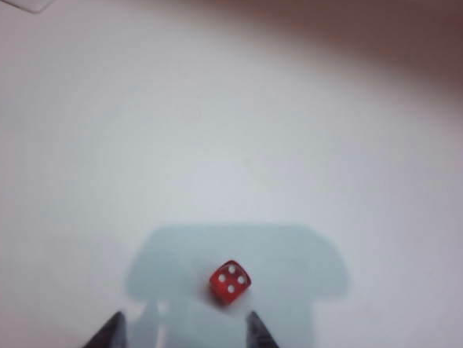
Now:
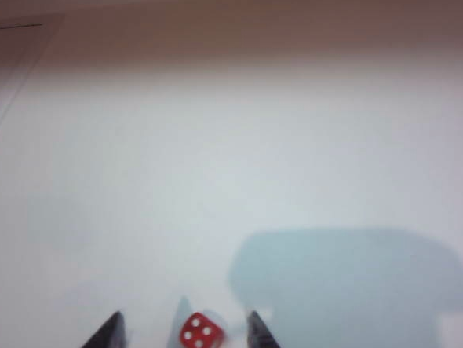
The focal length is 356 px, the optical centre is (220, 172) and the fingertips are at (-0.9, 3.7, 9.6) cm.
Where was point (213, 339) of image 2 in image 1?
[243, 289]
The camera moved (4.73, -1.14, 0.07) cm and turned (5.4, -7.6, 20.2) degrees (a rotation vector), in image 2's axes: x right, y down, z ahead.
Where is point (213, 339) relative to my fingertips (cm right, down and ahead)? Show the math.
Match in image 1: (243, 289)
Lens distortion: small
Corrected for the turn = (243, 289) rotated by (-5.4, 7.6, -20.2) degrees = (340, 306)
Parallax in x = 340 - 213 = 127 px
Pixels from centre = 340 - 220 = 120 px
Depth = (focal length * move right - pixels from centre * move ahead) / parallax = (356 * 4.73 - 120 * 0.07) / 127 = (1683.88 - 8.4) / 127 = 1675.48 / 127 = 13.2 cm
Right of the camera = (x - centre x) * depth / focal length = (213 - 220) * 13.2 / 356 = -0.3 cm
Down from the camera = (y - centre y) * depth / focal length = (339 - 172) * 13.2 / 356 = 6.2 cm
From the fingertips = (right, down, depth) - fingertips = (-0.3, 6.2, 13.2) - (-0.9, 3.7, 9.6) = (0.6, 2.5, 3.6) cm
Between the fingers? no
